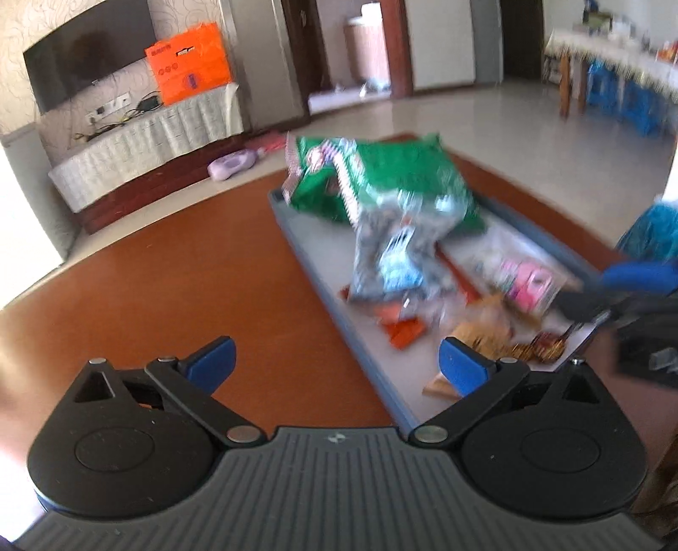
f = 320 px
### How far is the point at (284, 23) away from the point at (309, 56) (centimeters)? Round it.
Around 143 centimeters

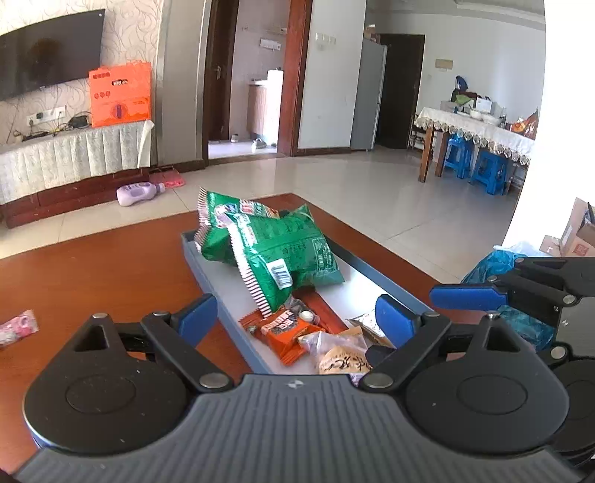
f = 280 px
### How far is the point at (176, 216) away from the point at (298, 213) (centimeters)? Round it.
Around 27 centimeters

